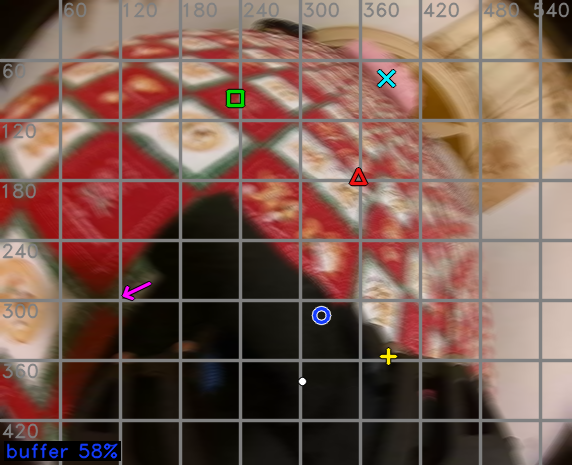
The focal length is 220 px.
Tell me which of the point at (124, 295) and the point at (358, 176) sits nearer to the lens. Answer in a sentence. The nearer to the camera, of the point at (124, 295) and the point at (358, 176), is the point at (124, 295).
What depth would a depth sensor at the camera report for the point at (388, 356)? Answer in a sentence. The range from the camera to the point at (388, 356) is 0.068 m.
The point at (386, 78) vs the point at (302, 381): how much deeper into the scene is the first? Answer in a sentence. The point at (386, 78) is more remote from the camera than the point at (302, 381) by 0.766 m.
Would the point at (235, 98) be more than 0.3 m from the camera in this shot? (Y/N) N
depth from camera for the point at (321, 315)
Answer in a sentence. In this image, the depth of the point at (321, 315) is roughly 0.098 m.
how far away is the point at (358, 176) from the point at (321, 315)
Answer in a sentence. Measured in 3D, the distance from the point at (321, 315) to the point at (358, 176) is 0.254 m.
